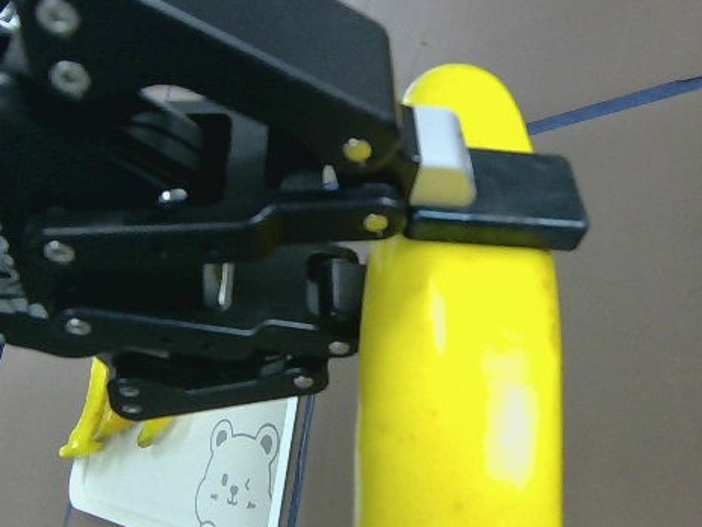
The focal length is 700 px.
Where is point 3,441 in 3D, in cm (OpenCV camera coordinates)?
(-50.0, 25.6, 102.1)

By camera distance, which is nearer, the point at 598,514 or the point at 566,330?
the point at 598,514

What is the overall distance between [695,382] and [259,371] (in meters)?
0.255

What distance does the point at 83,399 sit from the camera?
864mm

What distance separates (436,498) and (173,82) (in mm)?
82

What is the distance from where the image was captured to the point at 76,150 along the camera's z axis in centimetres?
12.5

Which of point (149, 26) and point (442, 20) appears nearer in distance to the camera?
point (149, 26)

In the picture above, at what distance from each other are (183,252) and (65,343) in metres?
0.048

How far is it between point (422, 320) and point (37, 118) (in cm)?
7.7

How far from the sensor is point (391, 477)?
0.411 ft

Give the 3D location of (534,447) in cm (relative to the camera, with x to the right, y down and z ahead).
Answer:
(3.2, 3.2, 12.3)

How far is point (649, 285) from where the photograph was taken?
37.5 cm

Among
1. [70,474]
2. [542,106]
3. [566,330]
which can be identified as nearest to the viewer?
[566,330]

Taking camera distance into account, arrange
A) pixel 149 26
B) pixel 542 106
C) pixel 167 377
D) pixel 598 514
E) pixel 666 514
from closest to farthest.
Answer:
pixel 149 26, pixel 167 377, pixel 666 514, pixel 598 514, pixel 542 106

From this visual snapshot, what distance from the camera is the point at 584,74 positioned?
0.447m

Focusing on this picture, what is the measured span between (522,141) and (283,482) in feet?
1.450

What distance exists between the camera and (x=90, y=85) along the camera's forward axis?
0.113 metres

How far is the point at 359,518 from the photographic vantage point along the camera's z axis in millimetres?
131

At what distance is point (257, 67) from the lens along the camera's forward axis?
108mm

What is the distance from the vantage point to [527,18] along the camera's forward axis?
49.9cm

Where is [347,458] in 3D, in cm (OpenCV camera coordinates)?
(-0.3, 14.0, 50.7)

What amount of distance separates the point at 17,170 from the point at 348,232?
0.202ft

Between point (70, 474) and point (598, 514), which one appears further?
point (70, 474)
